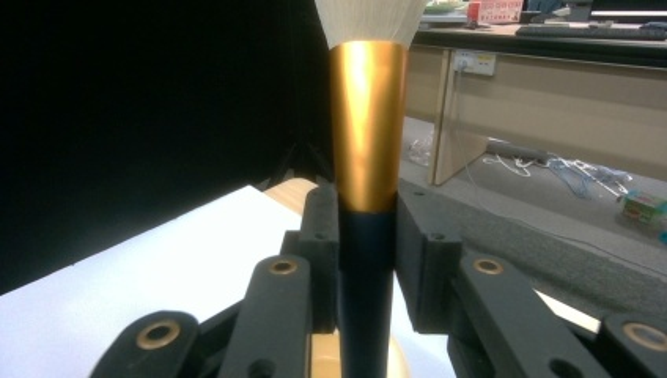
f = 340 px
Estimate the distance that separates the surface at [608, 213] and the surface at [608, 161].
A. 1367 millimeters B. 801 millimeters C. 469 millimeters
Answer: C
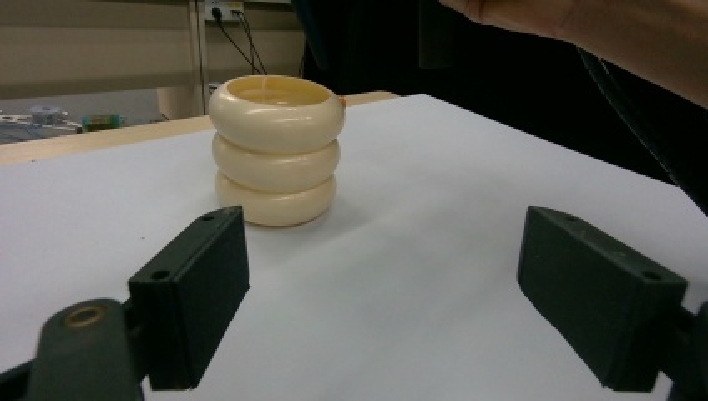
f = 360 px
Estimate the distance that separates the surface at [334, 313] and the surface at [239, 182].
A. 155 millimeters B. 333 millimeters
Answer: A
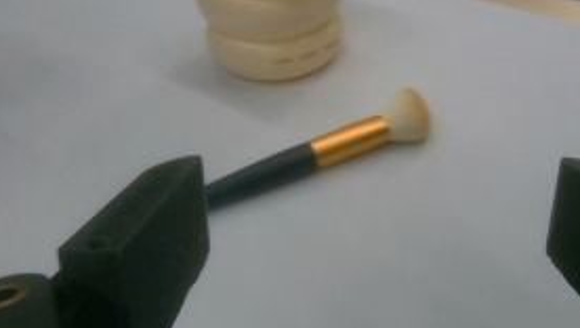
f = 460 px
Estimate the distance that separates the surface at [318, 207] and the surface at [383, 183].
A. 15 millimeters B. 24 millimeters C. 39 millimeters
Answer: C
